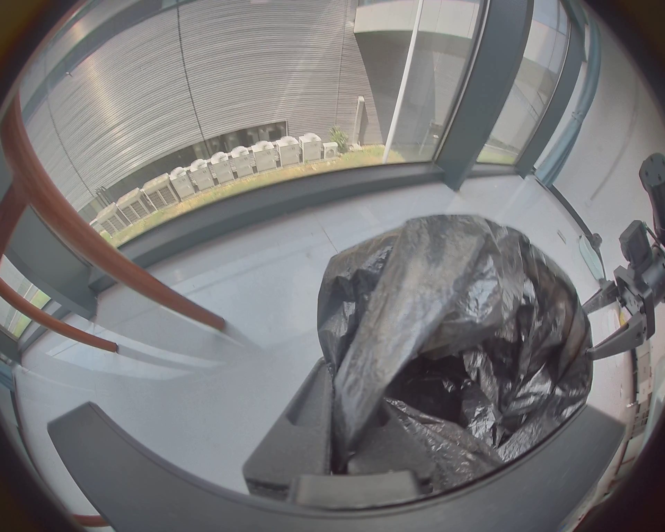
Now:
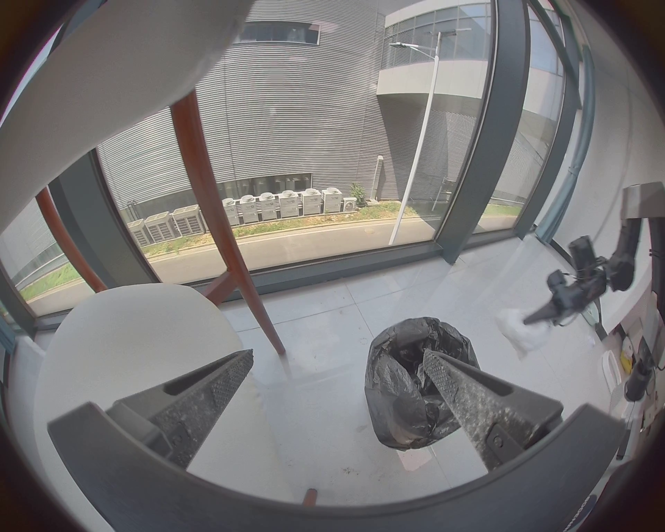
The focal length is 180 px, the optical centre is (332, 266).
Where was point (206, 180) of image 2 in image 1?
moved
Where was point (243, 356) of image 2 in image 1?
on the gripper
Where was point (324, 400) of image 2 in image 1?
[287, 396]
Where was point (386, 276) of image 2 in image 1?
[372, 202]
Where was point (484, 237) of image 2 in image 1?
[488, 167]
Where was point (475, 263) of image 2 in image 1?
[481, 193]
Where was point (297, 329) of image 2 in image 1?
[242, 287]
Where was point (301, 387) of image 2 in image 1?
[251, 378]
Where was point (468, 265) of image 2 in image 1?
[474, 195]
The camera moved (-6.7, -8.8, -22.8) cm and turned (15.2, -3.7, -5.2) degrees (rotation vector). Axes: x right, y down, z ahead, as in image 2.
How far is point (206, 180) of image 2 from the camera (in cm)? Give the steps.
Same point in image 1: it moved, so can't triangulate
Estimated depth ≈ 14.9 cm
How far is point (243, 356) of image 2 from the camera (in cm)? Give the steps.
Same point in image 1: it moves with the camera, so can't triangulate
Estimated depth ≈ 8.4 cm
